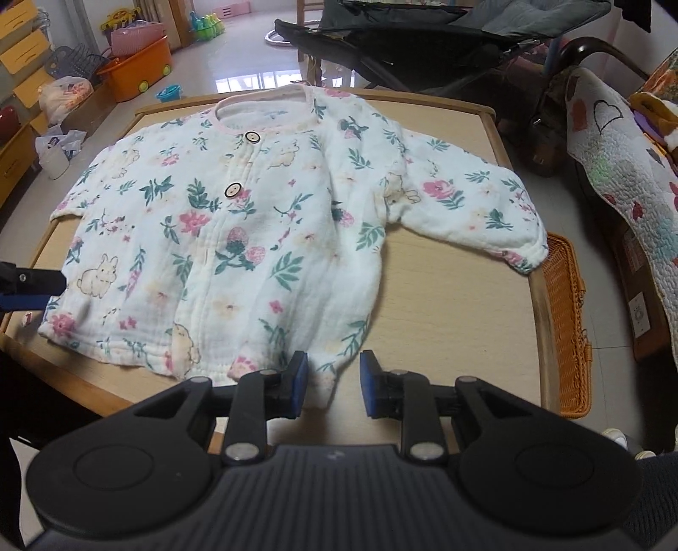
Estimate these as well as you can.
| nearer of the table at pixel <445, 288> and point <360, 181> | the table at pixel <445, 288> |
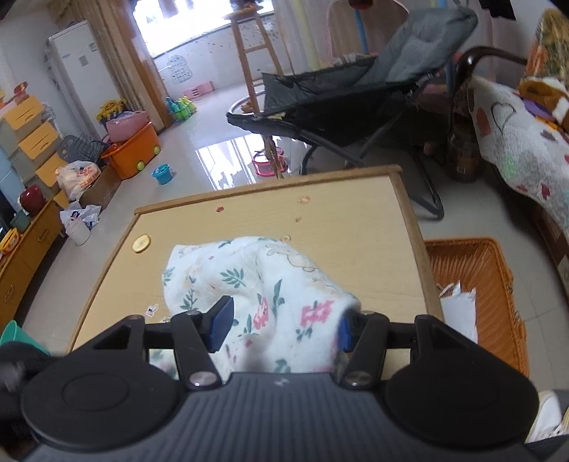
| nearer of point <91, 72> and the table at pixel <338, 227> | the table at pixel <338, 227> |
